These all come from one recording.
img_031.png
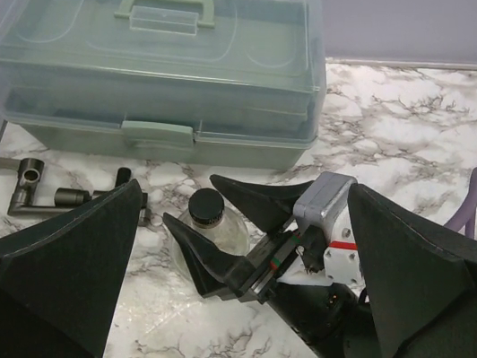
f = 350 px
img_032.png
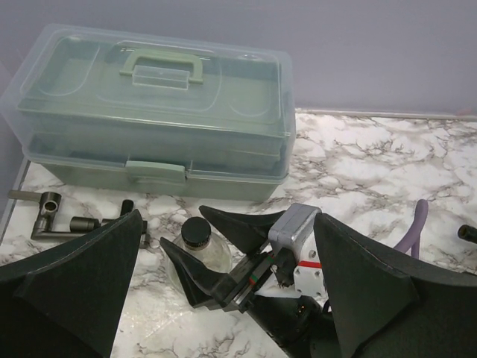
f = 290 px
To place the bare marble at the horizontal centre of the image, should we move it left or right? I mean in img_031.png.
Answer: left
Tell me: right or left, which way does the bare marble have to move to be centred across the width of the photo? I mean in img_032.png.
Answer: left
